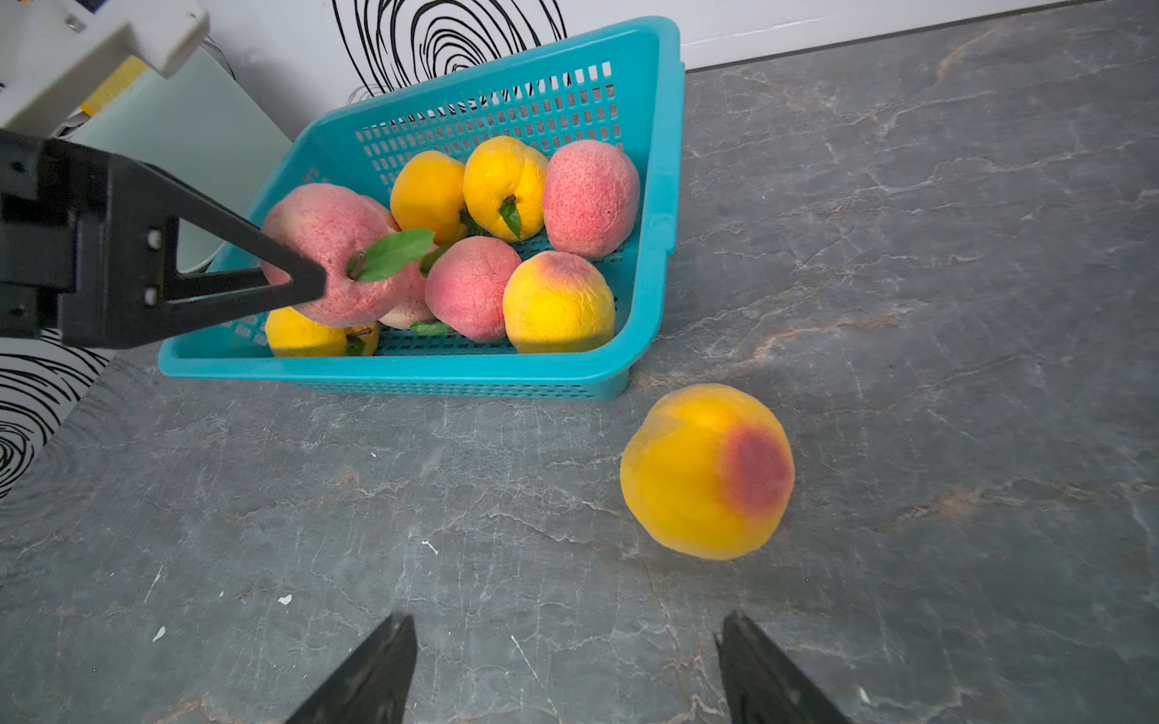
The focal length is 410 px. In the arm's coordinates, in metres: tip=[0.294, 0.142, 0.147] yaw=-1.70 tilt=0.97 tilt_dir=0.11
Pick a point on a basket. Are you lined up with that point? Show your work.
Basket: at (389, 369)
Going straight down, the gripper lands at: (658, 584)
Gap right in the picture ≈ -0.113 m
Gap up in the picture ≈ 0.090 m
Picture right, in the arm's axes = (cos(yaw), sin(yaw)) = (cos(-1.70), sin(-1.70)) = (-0.129, -0.992)
Picture up, in the arm's axes = (-sin(yaw), cos(yaw)) = (0.992, -0.129)
Move = gap right × picture right + gap up × picture up = -0.113 × (-0.129, -0.992) + 0.090 × (0.992, -0.129) = (0.104, 0.100) m
Target = tip + move = (0.294, 0.142) + (0.104, 0.100) = (0.398, 0.242) m
Length of the move = √(0.104² + 0.100²) = 0.144 m
Lined up (within 0.02 m)? 0.144 ≥ 0.02, so no
